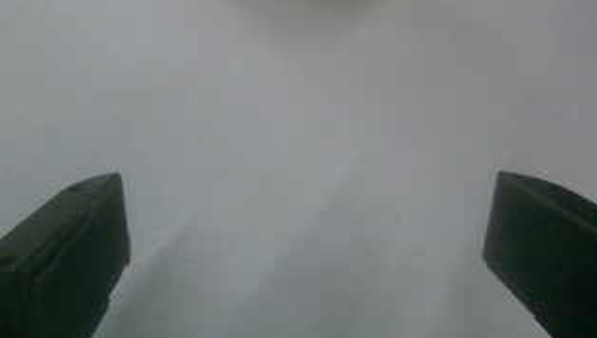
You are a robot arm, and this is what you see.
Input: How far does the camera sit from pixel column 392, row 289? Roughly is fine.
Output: 13cm
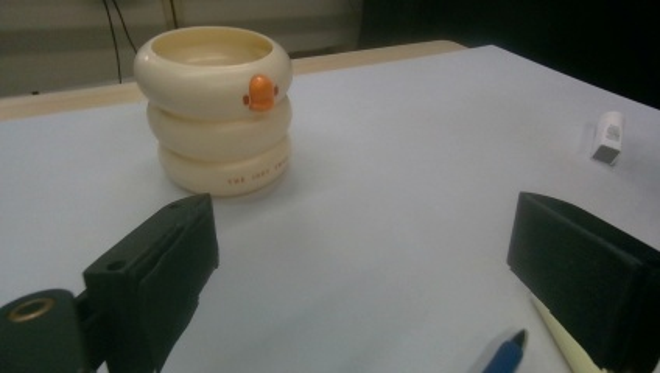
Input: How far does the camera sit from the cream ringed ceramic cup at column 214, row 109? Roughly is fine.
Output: 20cm
